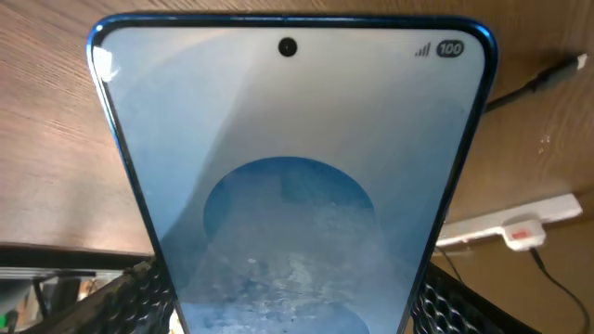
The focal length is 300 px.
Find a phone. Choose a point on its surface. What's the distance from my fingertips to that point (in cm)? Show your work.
Where the fingertips would meet: pixel (294, 274), depth ≈ 9.5 cm
Phone: pixel (293, 120), depth ≈ 6.3 cm
Ahead = object depth − fingertip depth = 6.3 − 9.5 = -3.2 cm
Right of the fingertips ≈ 0.0 cm
Down from the fingertips ≈ -4.4 cm
Total distance = √(ahead² + right² + down²) = √((-3.2)² + 0.0² + (-4.4)²) = 5.4 cm
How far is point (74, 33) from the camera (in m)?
0.112
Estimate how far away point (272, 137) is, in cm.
6.5
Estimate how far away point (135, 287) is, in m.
0.084
